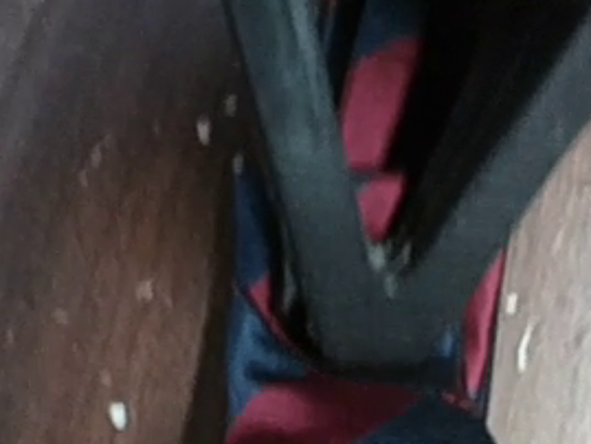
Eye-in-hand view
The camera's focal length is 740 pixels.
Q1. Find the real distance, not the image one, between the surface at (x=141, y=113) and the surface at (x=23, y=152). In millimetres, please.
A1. Around 25 mm.

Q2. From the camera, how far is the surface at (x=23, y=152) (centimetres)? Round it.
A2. Around 14 cm.

